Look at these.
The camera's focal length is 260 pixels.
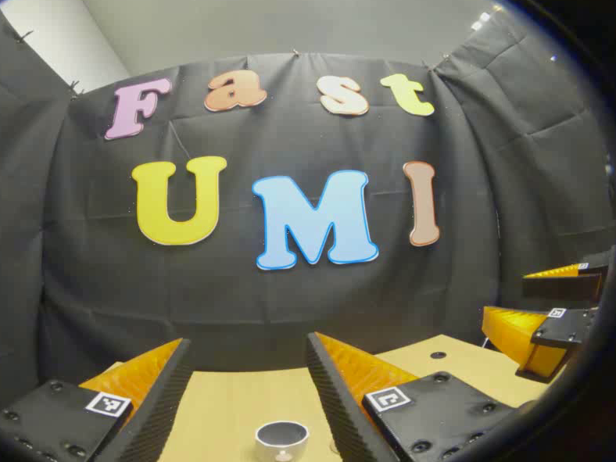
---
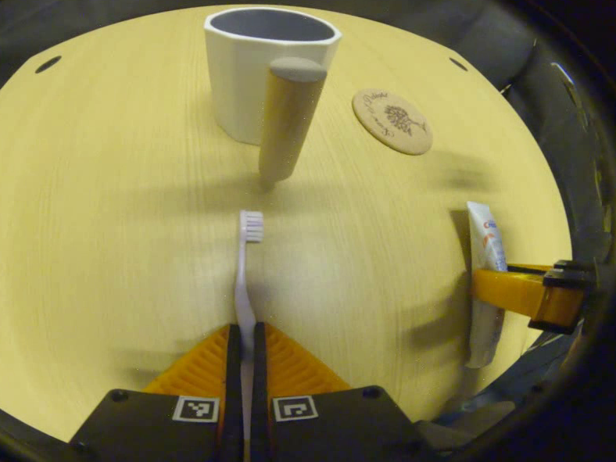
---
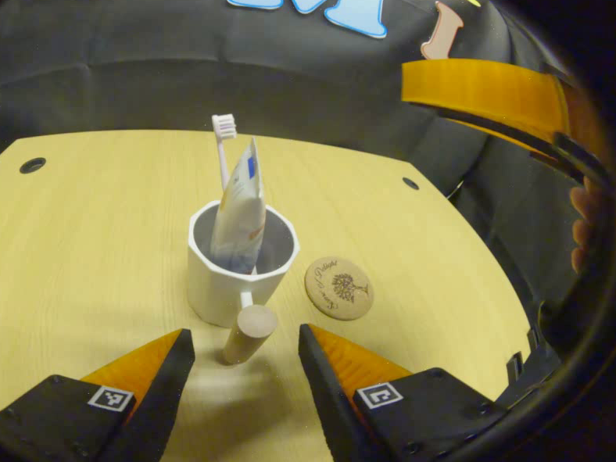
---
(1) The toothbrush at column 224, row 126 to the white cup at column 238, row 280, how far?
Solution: 14.1 centimeters
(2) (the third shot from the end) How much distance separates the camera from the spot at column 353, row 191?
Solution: 69.6 centimeters
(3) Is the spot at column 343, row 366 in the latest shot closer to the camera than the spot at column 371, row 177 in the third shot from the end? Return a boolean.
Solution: true
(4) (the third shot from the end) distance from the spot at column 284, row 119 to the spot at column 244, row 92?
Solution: 17.7 centimeters
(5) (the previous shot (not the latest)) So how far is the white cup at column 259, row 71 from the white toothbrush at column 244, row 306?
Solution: 15.4 centimeters
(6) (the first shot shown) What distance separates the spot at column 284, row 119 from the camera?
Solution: 68.3 centimeters
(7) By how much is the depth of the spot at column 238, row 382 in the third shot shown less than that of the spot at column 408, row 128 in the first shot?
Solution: 54.7 centimeters
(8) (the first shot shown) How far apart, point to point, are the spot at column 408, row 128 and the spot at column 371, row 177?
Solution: 26.5 centimeters
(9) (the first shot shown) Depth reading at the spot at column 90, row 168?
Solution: 54.1 centimeters
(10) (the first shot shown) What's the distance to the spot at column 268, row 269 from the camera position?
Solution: 64.2 centimeters
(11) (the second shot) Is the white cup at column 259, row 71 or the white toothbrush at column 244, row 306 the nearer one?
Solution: the white cup
